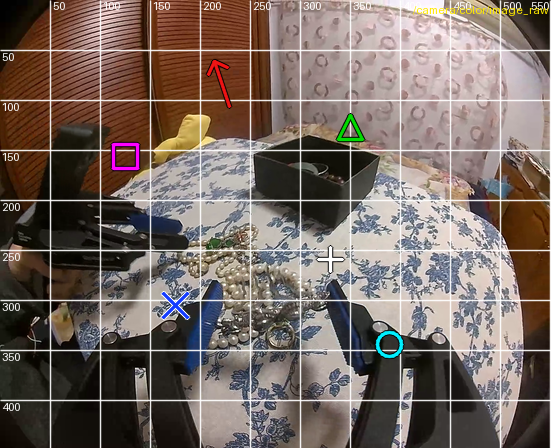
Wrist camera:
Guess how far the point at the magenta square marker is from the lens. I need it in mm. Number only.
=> 689
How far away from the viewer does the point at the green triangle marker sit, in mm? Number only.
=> 1822
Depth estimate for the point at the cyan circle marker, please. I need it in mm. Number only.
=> 62
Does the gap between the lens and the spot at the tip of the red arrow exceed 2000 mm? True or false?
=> false
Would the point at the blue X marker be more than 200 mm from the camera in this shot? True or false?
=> false
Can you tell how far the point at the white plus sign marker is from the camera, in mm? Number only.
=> 202
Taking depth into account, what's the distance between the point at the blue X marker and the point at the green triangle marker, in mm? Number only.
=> 2163
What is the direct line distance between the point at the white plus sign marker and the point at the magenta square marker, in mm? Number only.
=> 906
